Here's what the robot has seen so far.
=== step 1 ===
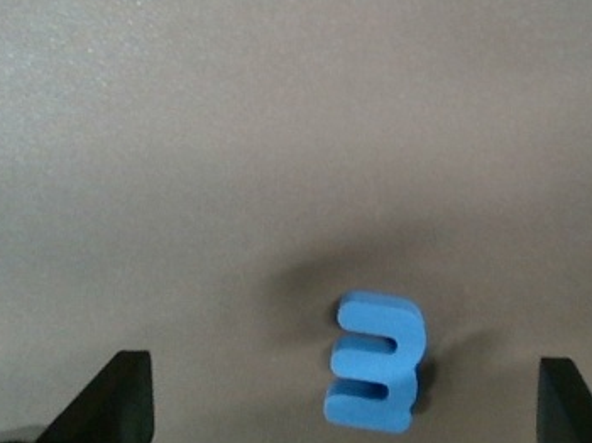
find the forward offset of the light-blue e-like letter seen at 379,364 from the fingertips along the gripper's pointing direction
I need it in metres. about 0.011 meters
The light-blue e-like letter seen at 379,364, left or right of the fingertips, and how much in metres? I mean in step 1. 0.008 meters right
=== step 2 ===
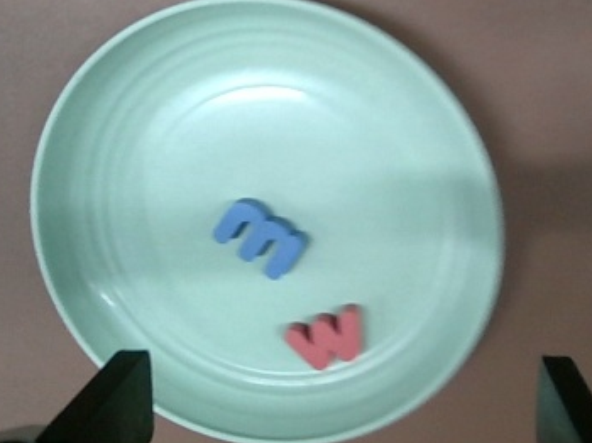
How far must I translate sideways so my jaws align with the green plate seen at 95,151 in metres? 0.118 meters left
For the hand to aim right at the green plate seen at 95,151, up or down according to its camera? up
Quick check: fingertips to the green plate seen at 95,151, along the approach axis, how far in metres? about 0.126 meters
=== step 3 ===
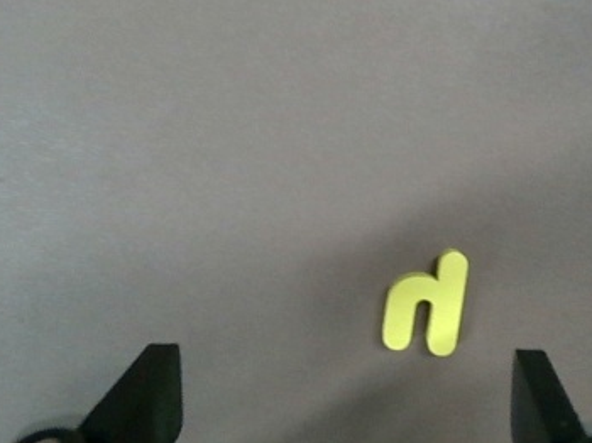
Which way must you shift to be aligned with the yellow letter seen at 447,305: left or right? right
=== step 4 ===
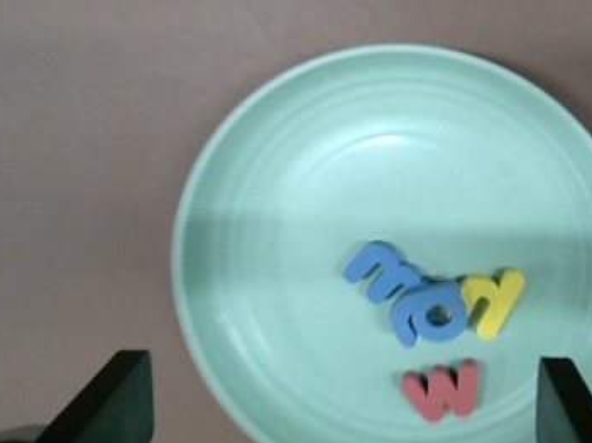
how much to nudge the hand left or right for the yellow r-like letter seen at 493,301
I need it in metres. 0.056 meters right
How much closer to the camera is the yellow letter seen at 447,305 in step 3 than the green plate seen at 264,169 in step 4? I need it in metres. 0.090 meters
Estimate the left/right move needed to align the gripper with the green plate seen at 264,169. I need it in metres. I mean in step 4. 0.045 meters left
